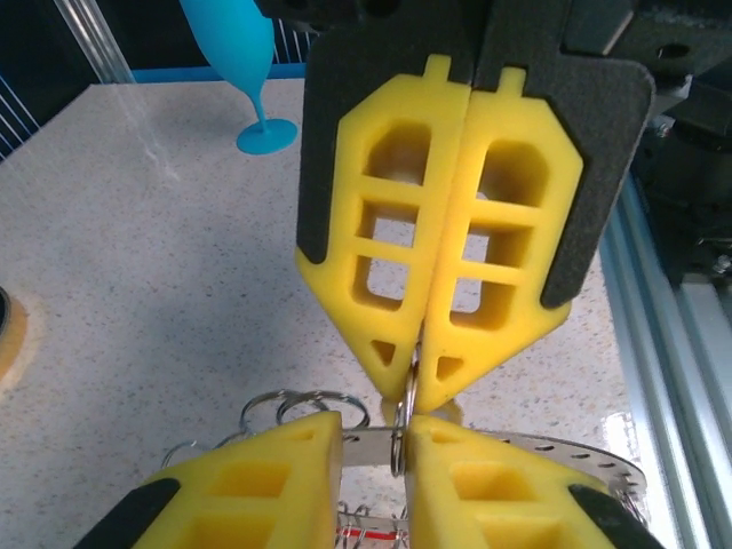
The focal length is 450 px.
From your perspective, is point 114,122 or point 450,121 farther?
point 114,122

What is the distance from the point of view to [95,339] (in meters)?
0.364

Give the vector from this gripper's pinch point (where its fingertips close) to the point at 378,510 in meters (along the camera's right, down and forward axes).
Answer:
(0.006, 0.103, 0.163)

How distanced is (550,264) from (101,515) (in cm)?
31.4

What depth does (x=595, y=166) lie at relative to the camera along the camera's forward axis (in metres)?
0.072

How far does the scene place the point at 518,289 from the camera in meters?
0.081

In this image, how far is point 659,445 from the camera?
263mm

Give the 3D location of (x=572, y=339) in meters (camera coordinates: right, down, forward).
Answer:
(0.146, 0.046, 0.312)

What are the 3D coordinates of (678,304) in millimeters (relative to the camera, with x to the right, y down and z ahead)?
(230, 23, 324)

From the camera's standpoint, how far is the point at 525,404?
0.939ft

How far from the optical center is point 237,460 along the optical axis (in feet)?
0.230

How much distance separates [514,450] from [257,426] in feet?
0.843

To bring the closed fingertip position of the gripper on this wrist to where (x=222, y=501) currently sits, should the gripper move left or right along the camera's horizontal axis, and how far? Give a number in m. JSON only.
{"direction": "left", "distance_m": 0.021}

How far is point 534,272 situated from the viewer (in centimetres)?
8.0

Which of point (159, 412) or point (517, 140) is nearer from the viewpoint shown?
point (517, 140)

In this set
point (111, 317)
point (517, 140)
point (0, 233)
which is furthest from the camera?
point (0, 233)

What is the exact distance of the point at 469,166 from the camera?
0.075 m

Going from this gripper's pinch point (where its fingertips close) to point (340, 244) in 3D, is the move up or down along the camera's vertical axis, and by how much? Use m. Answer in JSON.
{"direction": "up", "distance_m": 0.040}

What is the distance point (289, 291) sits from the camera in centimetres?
37.3

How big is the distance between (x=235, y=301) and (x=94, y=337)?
0.119 meters

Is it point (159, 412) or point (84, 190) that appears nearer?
point (159, 412)

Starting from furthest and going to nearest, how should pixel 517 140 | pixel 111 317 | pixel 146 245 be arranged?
pixel 146 245
pixel 111 317
pixel 517 140

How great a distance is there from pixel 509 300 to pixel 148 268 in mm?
401

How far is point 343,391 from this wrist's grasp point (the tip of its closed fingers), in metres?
0.220

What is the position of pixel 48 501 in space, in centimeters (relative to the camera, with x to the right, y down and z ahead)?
(-20.2, 14.5, 28.1)

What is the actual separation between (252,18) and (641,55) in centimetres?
41.1
